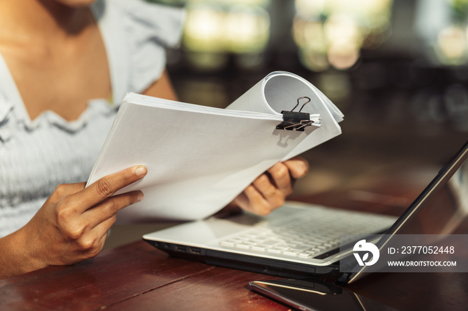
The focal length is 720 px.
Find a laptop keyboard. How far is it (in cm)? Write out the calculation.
Pixel: (309, 232)
Opposite edges: (220, 244), (394, 219)
Size in pixels = √((394 − 220)² + (244 − 219)²) = 176 px
Actual size ≈ 21.6 cm
Depth = focal length × actual size / size in pixels = 720 × 21.6 / 176 = 88.4 cm
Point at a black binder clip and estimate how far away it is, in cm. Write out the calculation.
Pixel: (295, 118)
Opposite edges: (277, 129), (309, 101)
Size in pixels = √((309 − 277)² + (129 − 101)²) = 43 px
Actual size ≈ 4.5 cm
Depth = focal length × actual size / size in pixels = 720 × 4.5 / 43 = 75.3 cm
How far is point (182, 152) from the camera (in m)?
0.754
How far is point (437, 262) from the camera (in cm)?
86.9
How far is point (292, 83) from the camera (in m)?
0.785
